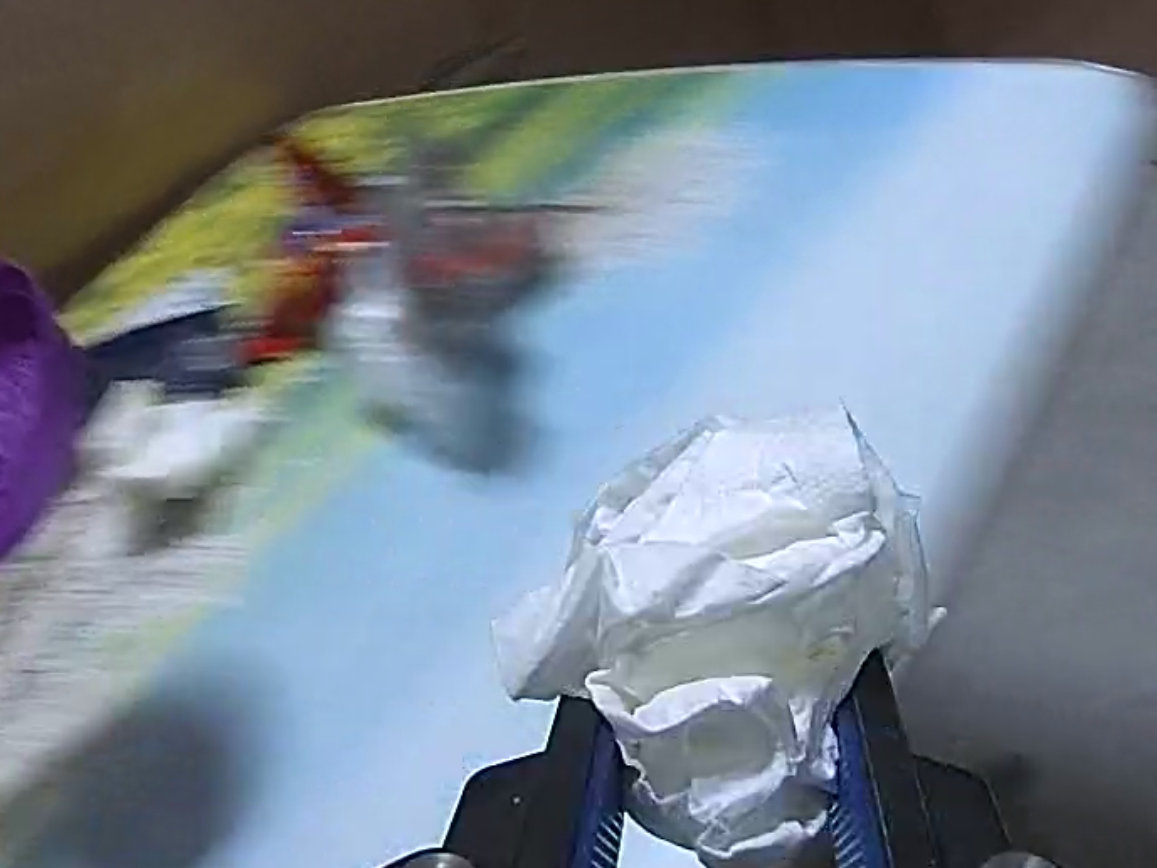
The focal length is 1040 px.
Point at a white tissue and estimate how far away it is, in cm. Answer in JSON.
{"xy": [737, 574], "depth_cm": 11.2}
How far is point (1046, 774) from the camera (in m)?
0.648
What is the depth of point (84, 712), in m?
0.275
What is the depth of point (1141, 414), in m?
0.868
